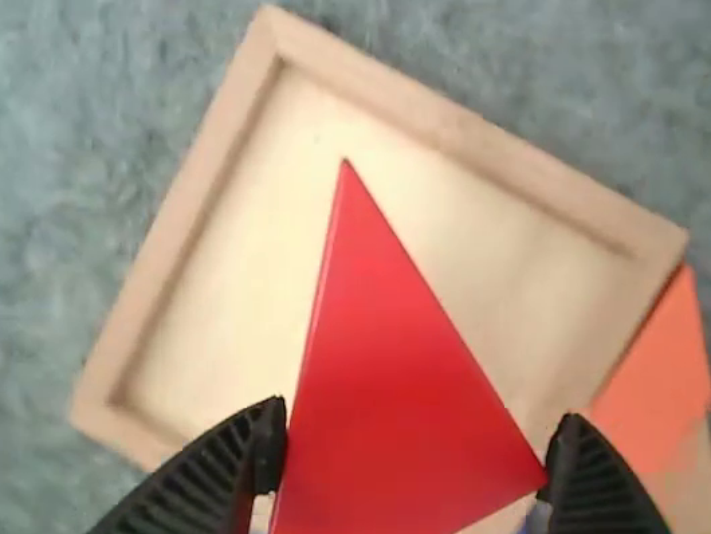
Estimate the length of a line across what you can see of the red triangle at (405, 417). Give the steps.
True size ≈ 4.3 cm
Edges: (295, 397), (525, 439)
Size in pixels = √((525 − 295)² + (439 − 397)²) = 234 px
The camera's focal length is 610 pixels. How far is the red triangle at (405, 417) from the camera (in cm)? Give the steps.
Depth = focal length × true size ÷ size in pixels = 610 × 4.3 ÷ 234 = 11.2 cm
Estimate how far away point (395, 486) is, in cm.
11.7
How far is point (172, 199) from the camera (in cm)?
16.3
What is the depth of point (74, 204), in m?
0.17
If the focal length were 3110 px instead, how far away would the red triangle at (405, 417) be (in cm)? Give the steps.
Depth = focal length × true size ÷ size in pixels = 3110 × 4.3 ÷ 234 = 57.1 cm
